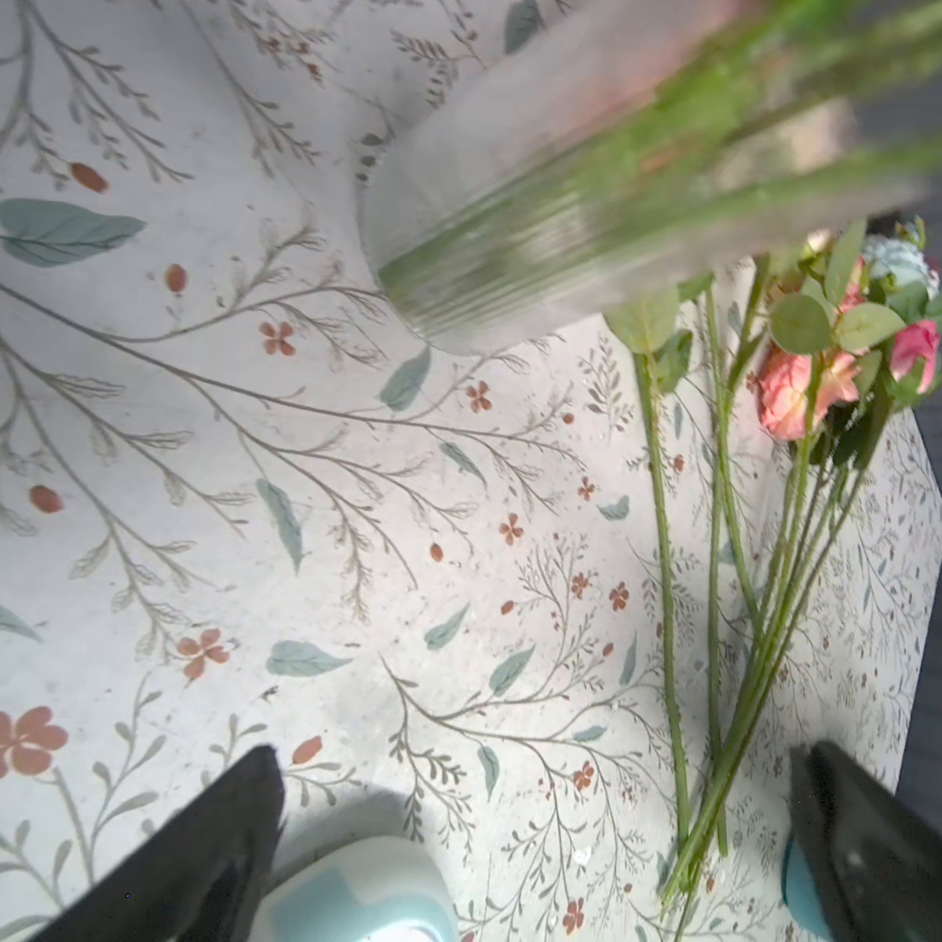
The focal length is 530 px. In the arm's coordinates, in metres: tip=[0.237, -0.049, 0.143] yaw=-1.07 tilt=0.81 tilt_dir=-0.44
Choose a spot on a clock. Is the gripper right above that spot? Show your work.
Clock: at (357, 889)
Spot straight below the gripper: (298, 612)
Offset right in the image ≈ 0.010 m
Offset up in the image ≈ -0.088 m
Image right, in the arm's axes = (cos(yaw), sin(yaw)) = (cos(-1.07), sin(-1.07)) = (0.480, -0.877)
Image up, in the arm's axes = (-sin(yaw), cos(yaw)) = (0.877, 0.480)
Move = offset right * image right + offset up * image up = 0.010 * (0.480, -0.877) + (-0.088) * (0.877, 0.480) = (-0.072, -0.051) m
New position = tip + move = (0.237, -0.049) + (-0.072, -0.051) = (0.165, -0.100) m
Distance to move = sqrt((-0.072)^2 + (-0.051)^2) = 0.088 m
Lined up (within 0.02 m)? 0.088 >= 0.02, so no
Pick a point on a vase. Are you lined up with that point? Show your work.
Vase: at (600, 163)
Spot straight below the gripper: (298, 612)
Offset right in the image ≈ 0.042 m
Offset up in the image ≈ 0.124 m
Image right, in the arm's axes = (cos(yaw), sin(yaw)) = (cos(-1.07), sin(-1.07)) = (0.480, -0.877)
Image up, in the arm's axes = (-sin(yaw), cos(yaw)) = (0.877, 0.480)
Move = offset right * image right + offset up * image up = 0.042 * (0.480, -0.877) + 0.124 * (0.877, 0.480) = (0.129, 0.023) m
New position = tip + move = (0.237, -0.049) + (0.129, 0.023) = (0.366, -0.026) m
Distance to move = sqrt(0.129^2 + 0.023^2) = 0.131 m
Lined up (within 0.02 m)? 0.131 >= 0.02, so no
